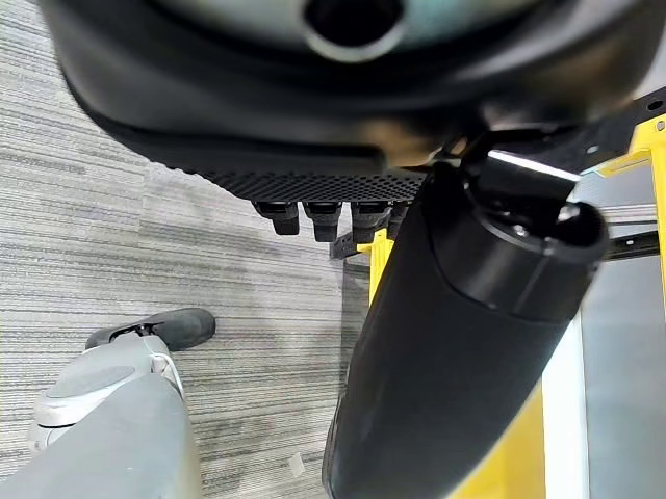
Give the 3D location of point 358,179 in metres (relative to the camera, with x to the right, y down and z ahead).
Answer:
(0.003, -0.023, 0.091)

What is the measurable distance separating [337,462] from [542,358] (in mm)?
61

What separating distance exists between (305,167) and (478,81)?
3.8cm

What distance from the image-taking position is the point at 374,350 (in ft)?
0.241

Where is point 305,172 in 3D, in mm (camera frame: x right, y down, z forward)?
(-10, -21, 76)

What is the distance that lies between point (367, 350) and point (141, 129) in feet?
0.216

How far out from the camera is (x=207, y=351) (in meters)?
0.560

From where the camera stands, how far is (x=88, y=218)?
504 millimetres

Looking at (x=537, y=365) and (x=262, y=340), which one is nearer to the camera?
(x=537, y=365)

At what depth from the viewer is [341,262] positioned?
71.8 cm

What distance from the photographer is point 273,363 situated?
613 mm

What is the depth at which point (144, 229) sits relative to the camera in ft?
1.764

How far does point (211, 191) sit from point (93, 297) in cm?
25.8

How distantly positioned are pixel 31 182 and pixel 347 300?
0.573 meters

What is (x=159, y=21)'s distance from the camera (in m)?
0.043

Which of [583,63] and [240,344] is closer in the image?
[583,63]

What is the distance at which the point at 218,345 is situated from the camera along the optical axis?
22.42 inches

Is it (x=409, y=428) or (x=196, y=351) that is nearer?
(x=409, y=428)

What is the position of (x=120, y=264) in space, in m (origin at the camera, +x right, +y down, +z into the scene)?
(-0.371, 0.011, 0.515)

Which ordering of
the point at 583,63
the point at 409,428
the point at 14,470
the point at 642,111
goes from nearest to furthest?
the point at 583,63, the point at 409,428, the point at 642,111, the point at 14,470

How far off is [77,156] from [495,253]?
2.183 ft

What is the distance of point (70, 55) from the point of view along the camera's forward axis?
4.8 cm

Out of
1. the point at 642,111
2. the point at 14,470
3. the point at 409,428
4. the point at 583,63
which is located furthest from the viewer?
the point at 14,470
